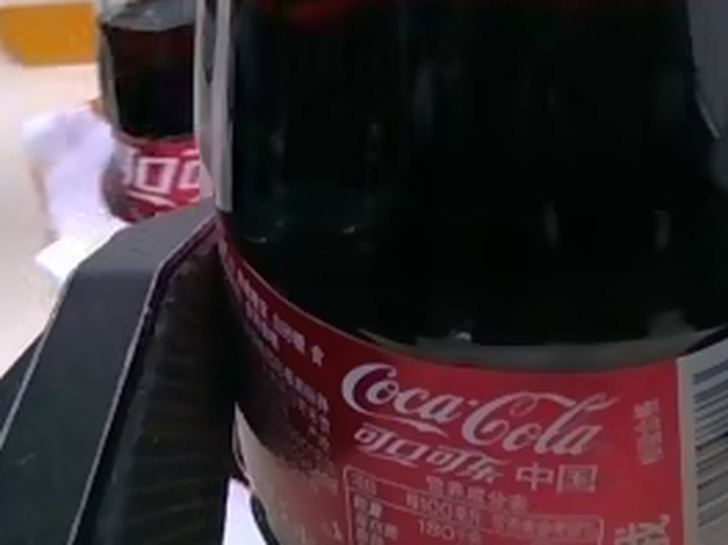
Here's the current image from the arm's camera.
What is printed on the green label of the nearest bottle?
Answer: The nearest bottle's label is red, not green, and it has Coca-Cola and Chinese text printed on it.
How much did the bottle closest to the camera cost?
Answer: I can't tell what the bottle cost from the photo.
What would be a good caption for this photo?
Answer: A close-up of a cola bottle beside a dark gripper finger, with another bottle in the background.
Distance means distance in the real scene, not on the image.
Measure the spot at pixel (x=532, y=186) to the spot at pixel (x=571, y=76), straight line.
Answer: 0.007 m.
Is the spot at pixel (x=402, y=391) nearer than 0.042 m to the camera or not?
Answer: Nope.
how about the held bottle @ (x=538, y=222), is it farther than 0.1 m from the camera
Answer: Nope.
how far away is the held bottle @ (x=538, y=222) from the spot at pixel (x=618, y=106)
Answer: 0.008 m.
